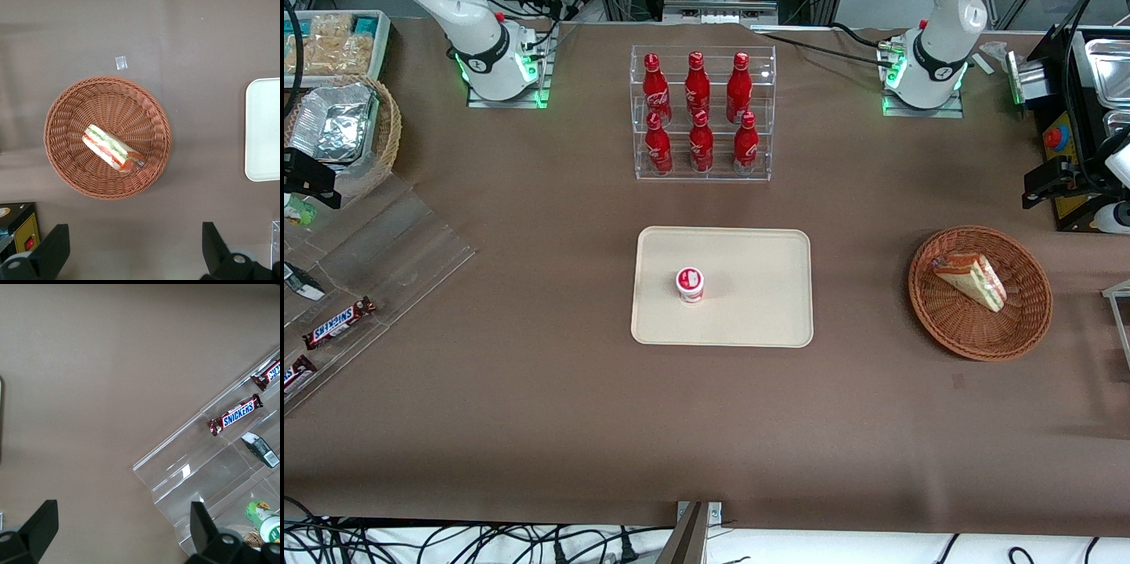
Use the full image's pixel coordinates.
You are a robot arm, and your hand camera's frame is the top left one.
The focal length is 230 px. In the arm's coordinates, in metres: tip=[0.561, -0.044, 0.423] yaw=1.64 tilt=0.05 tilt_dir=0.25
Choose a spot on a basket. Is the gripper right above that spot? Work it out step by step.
Basket: pixel (67, 117)
Where the gripper would land: (143, 129)
Offset right in the picture ≈ -0.183 m
Offset up in the picture ≈ 0.034 m
Picture right, in the arm's axes = (cos(yaw), sin(yaw)) = (cos(1.64), sin(1.64)) = (-0.069, 0.998)
Picture up, in the arm's axes = (-sin(yaw), cos(yaw)) = (-0.998, -0.069)
Move = offset right * picture right + offset up * picture up = -0.183 * (-0.069, 0.998) + 0.034 * (-0.998, -0.069) = (-0.021, -0.185) m
New position = tip + move = (0.561, -0.044) + (-0.021, -0.185) = (0.540, -0.229) m
Length of the move = sqrt((-0.021)^2 + (-0.185)^2) = 0.186 m
Lined up (within 0.02 m)? 0.186 >= 0.02, so no
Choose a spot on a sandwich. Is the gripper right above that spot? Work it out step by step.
Sandwich: pixel (112, 148)
Where the gripper would land: (143, 129)
Offset right in the picture ≈ -0.066 m
Offset up in the picture ≈ -0.027 m
Picture right, in the arm's axes = (cos(yaw), sin(yaw)) = (cos(1.64), sin(1.64)) = (-0.069, 0.998)
Picture up, in the arm's axes = (-sin(yaw), cos(yaw)) = (-0.998, -0.069)
Move = offset right * picture right + offset up * picture up = -0.066 * (-0.069, 0.998) + (-0.027) * (-0.998, -0.069) = (0.032, -0.064) m
New position = tip + move = (0.561, -0.044) + (0.032, -0.064) = (0.593, -0.108) m
Length of the move = sqrt(0.032^2 + (-0.064)^2) = 0.072 m
Lined up (within 0.02 m)? 0.072 >= 0.02, so no
